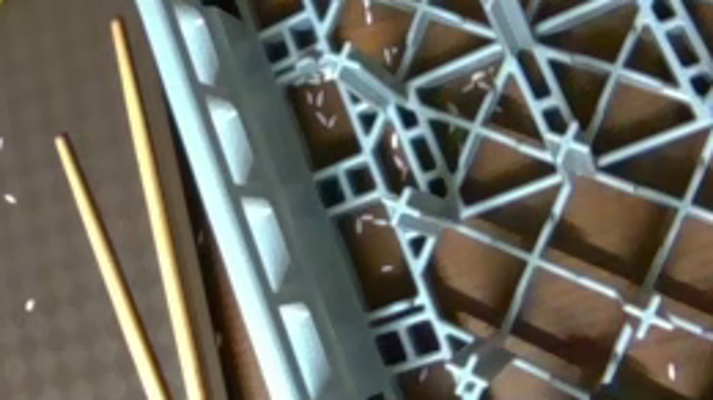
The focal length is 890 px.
1. How far does the camera sit from pixel 237,42?
A: 21.9 cm
B: 36.2 cm
B: 36.2 cm
2. Is pixel 218,165 further away from the camera than pixel 50,78?
A: Yes
B: No
B: No
3. Of pixel 527,105 and pixel 23,242, which has the smaller depth?
A: pixel 527,105
B: pixel 23,242
A: pixel 527,105
